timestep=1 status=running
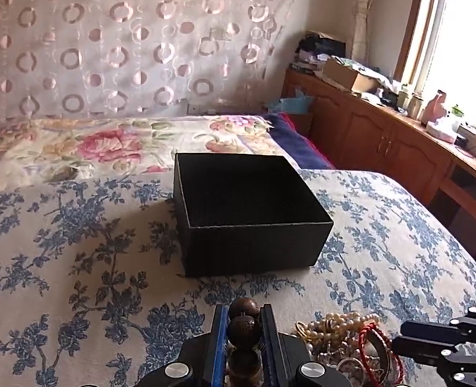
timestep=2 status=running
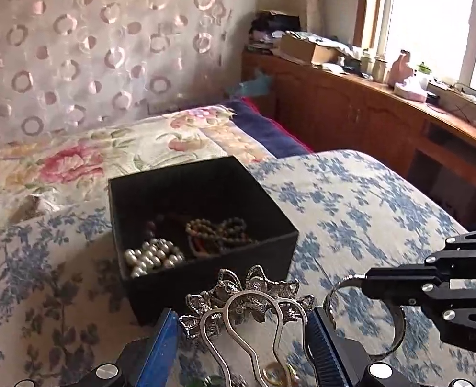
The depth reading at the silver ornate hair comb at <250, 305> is 12.8 cm.
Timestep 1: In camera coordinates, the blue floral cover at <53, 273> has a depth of 22.0 cm.
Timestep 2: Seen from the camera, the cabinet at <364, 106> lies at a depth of 137.9 cm.
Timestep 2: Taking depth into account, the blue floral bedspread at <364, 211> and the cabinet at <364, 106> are 125.0 cm apart.
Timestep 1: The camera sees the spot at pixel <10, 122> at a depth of 159.0 cm.
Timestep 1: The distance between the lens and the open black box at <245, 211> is 33.4 cm.
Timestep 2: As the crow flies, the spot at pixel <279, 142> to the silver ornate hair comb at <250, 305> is 109.9 cm.
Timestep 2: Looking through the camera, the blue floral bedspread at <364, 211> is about 33.6 cm away.
